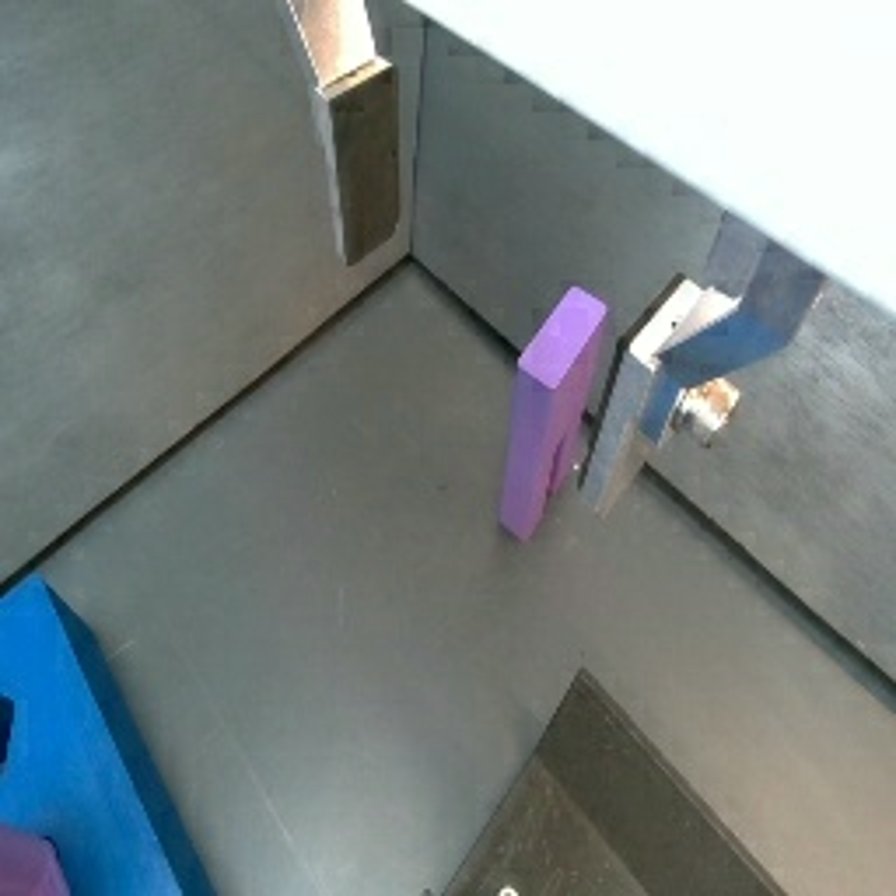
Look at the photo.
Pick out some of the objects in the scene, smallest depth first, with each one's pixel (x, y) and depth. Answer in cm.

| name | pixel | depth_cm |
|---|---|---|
| blue block | [78, 771] | 21.6 |
| purple plastic part | [554, 379] | 24.4 |
| dark metal block | [596, 810] | 24.5 |

